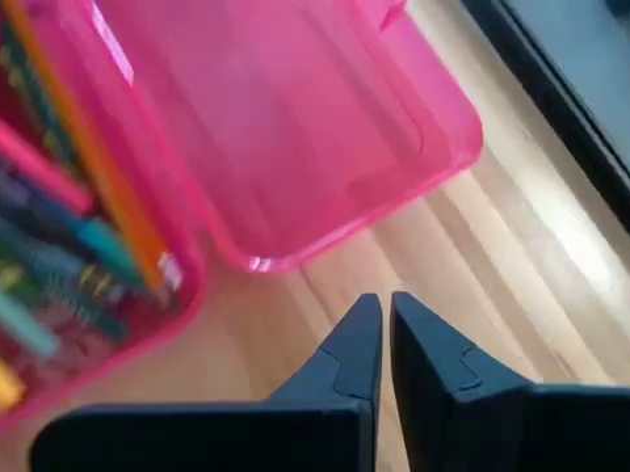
Tell me the distance between the camera and the school supplies at pixel [12, 243]. [inches] No need to be exact. Answer: 7 in
please estimate depth for the spot at [68, 146]
[inches] No need to be exact. Answer: 8 in
The spot at [345, 148] is how far from the camera, in inches? No need to be exact. Answer: 10 in
Need the closer of the spot at [295, 164] and the spot at [91, 160] to the camera. Answer: the spot at [91, 160]
Which one's nearer, the spot at [330, 223] or the spot at [496, 210]? Answer: the spot at [330, 223]
Estimate how far from the lens the spot at [341, 354] is. [inches] No need to be exact. Answer: 3 in
Give me the direct distance from the spot at [295, 164] to the school supplies at pixel [12, 243]. [inches] No need to be exact. Answer: 5 in
